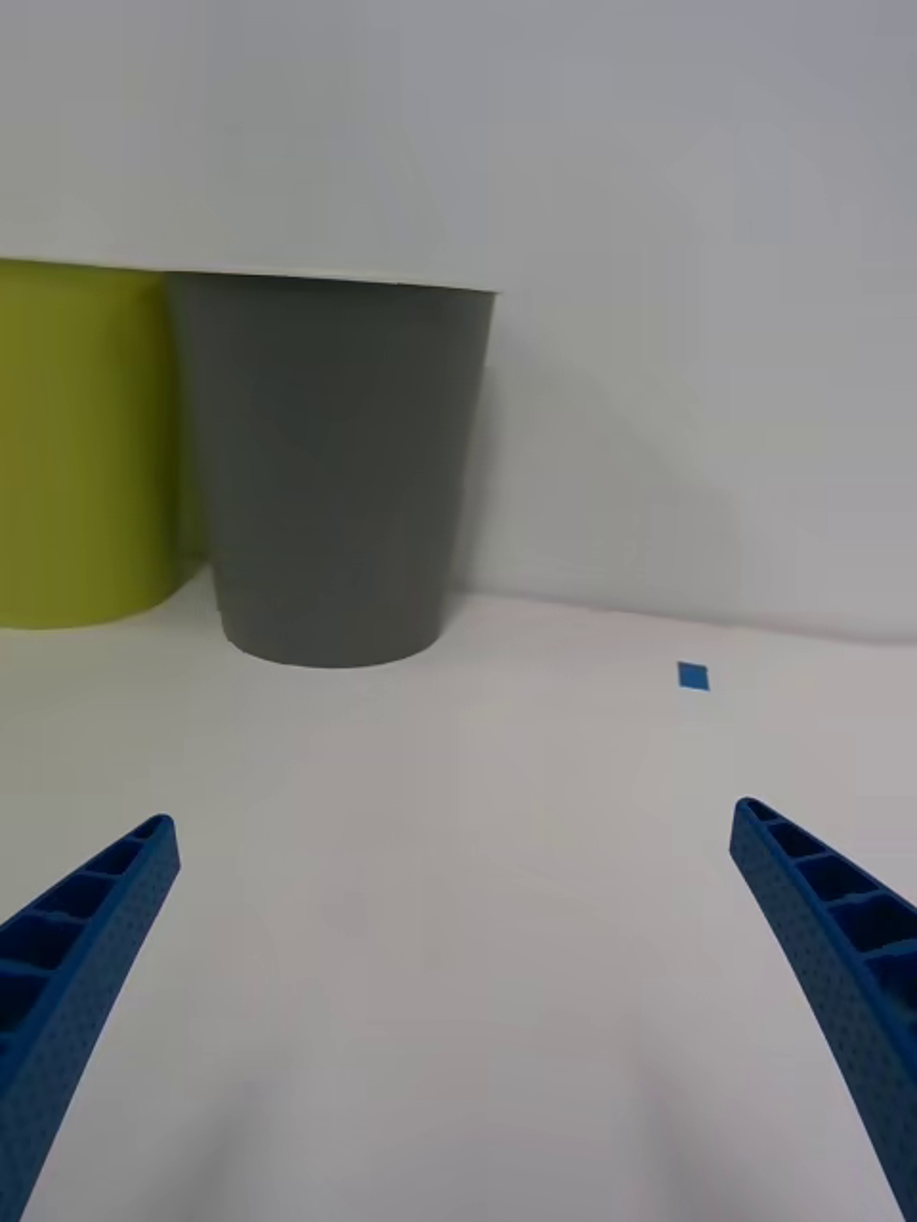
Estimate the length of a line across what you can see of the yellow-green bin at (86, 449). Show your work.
Actual size ≈ 22.5 cm
Edge pixels: (89, 268), (89, 623)
Apparent size = 623 - 268 = 355 px
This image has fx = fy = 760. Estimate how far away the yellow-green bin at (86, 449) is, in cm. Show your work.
Depth = focal length * actual size / apparent size = 760 * 22.5 / 355 = 48.2 cm
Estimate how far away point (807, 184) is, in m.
0.468
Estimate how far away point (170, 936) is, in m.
0.269
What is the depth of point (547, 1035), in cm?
24.2
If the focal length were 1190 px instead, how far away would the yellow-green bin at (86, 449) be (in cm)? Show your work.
Depth = focal length * actual size / apparent size = 1190 * 22.5 / 355 = 75.4 cm
